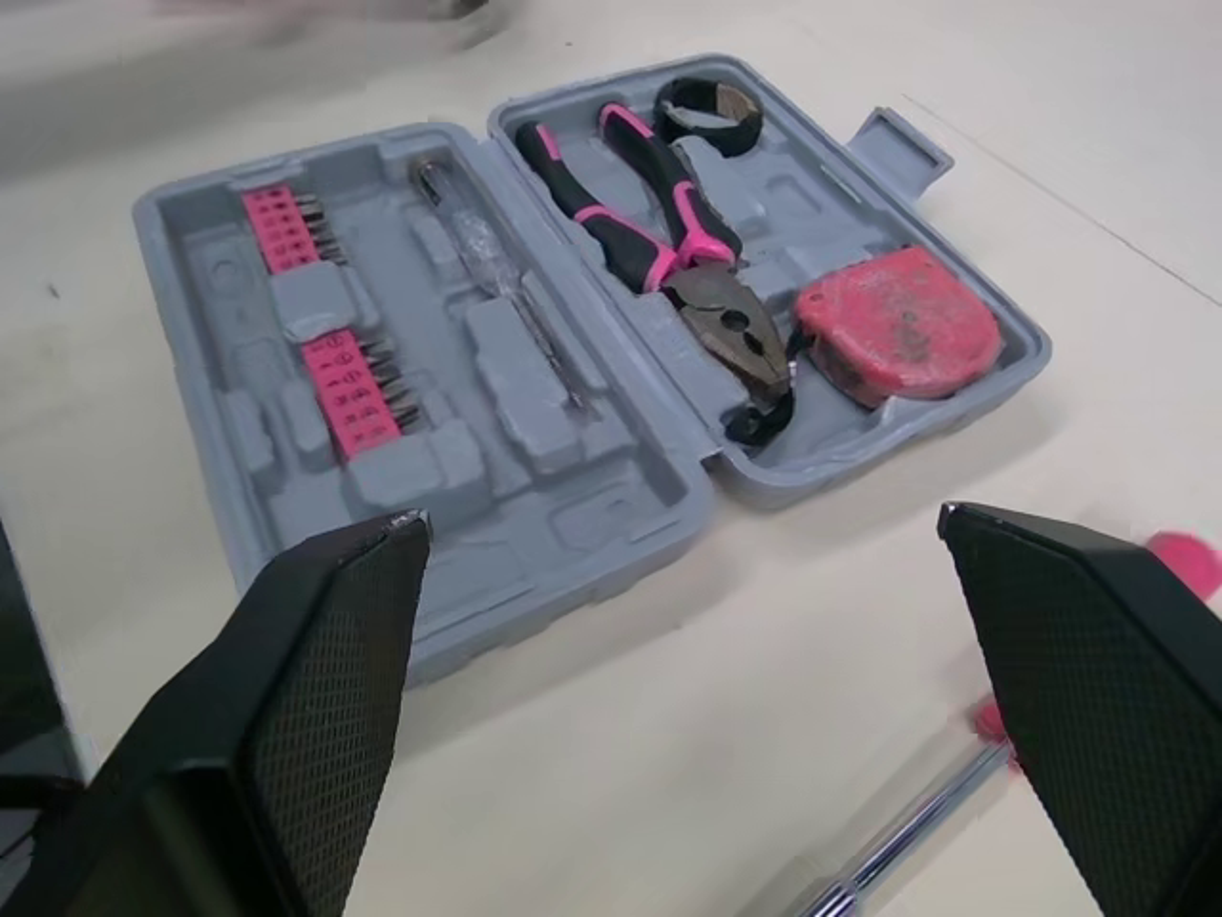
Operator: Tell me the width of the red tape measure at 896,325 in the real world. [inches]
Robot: In reality, the red tape measure at 896,325 is 2.3 inches wide.
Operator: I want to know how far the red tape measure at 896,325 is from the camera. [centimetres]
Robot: In camera coordinates, the red tape measure at 896,325 has a depth of 24.0 centimetres.
